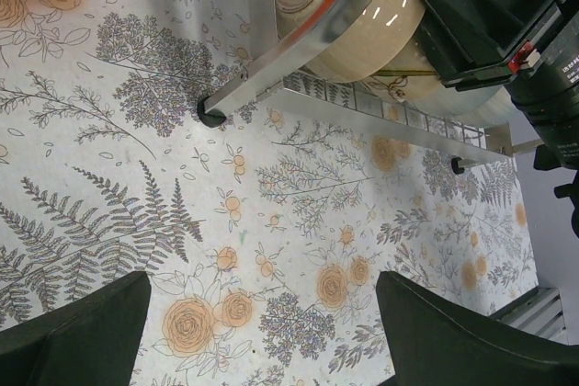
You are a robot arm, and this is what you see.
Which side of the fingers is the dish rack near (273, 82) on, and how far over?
For the dish rack near (273, 82): 0.3 cm to the right.
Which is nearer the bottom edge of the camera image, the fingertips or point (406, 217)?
The fingertips are nearer the bottom of the camera image than point (406, 217).
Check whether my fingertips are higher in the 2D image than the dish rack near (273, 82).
No.
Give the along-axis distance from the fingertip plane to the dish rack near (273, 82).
15.4 cm or so.
